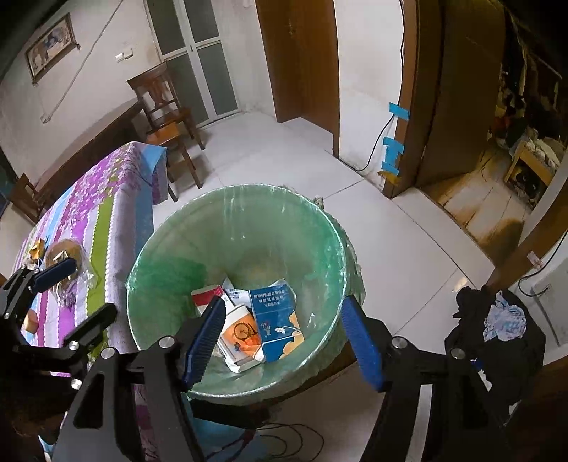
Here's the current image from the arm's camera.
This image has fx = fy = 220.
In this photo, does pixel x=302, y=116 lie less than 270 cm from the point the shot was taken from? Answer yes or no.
Yes.
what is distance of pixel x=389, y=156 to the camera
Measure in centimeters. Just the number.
100.1
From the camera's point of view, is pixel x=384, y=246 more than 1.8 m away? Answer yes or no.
No.
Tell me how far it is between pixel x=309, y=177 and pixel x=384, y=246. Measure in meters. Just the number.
0.658
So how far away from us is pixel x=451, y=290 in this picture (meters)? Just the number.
0.824
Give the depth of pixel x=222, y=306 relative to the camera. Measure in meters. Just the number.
0.110
